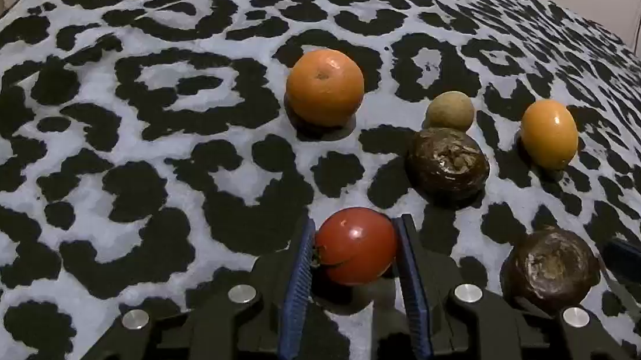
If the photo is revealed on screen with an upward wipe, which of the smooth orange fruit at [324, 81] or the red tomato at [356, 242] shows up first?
the red tomato
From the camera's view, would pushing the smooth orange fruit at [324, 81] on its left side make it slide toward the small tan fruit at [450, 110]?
yes
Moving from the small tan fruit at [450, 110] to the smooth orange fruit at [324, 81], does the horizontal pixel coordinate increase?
no
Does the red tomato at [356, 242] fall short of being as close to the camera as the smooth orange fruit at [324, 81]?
no
